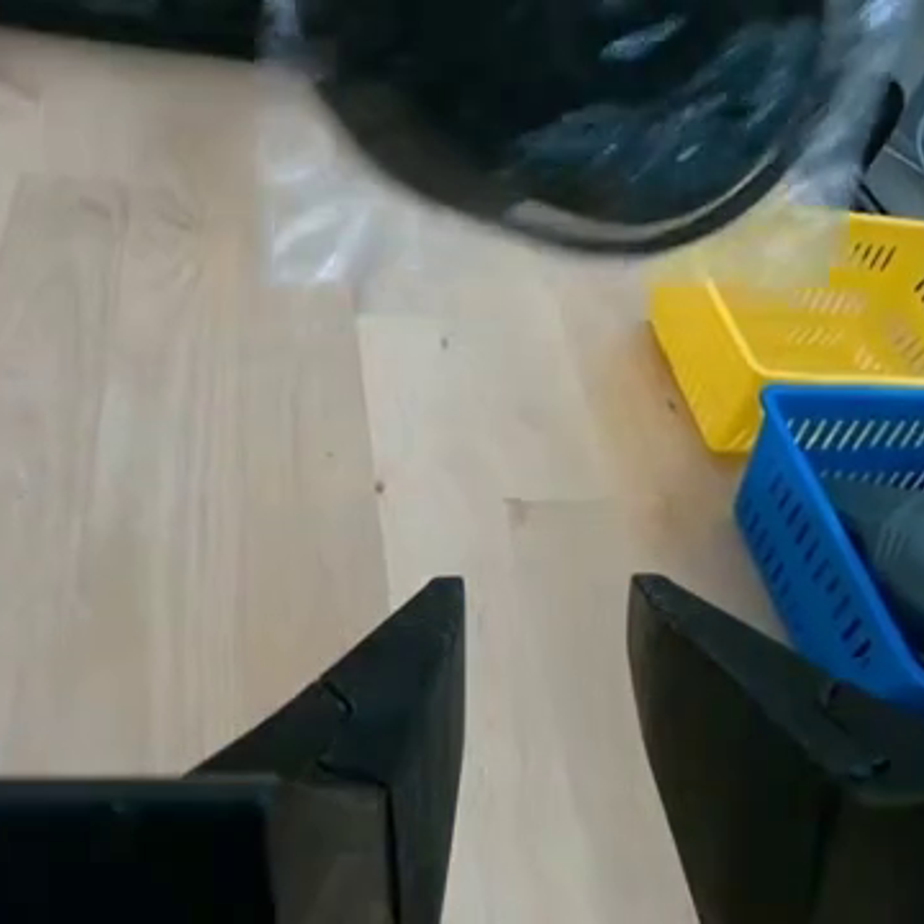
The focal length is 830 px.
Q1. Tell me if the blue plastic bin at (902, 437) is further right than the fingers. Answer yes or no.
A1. yes

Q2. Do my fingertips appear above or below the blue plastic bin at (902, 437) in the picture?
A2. The fingertips appear below the blue plastic bin at (902, 437) in the picture.

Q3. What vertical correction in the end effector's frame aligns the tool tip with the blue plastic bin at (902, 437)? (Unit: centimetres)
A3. Shift 4.4 cm down.

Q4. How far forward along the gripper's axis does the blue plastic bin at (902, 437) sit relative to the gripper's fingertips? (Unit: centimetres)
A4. Approx. 20.2 cm.

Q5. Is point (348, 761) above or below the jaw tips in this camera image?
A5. In the camera image, point (348, 761) is below the jaw tips.

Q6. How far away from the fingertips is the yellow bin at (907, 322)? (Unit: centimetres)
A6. 36.8 cm from the fingertips.

